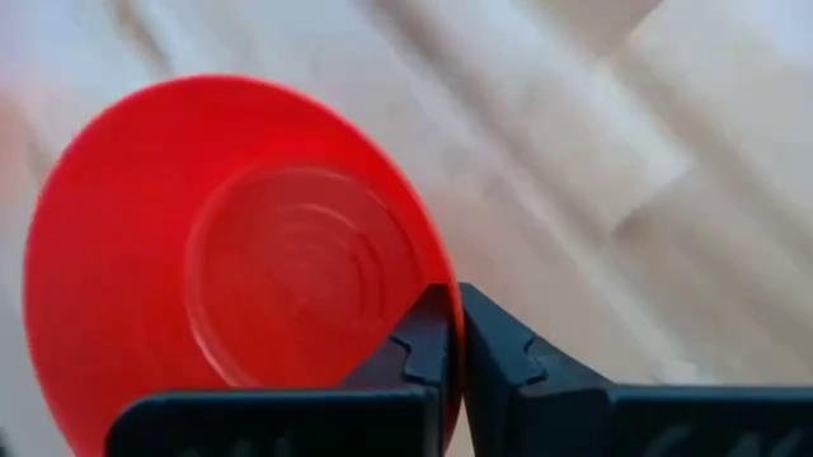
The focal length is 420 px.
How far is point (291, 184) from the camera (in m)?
0.13
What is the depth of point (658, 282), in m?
0.14
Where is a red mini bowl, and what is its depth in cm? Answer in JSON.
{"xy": [235, 258], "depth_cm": 14.0}
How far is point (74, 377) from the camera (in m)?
0.12
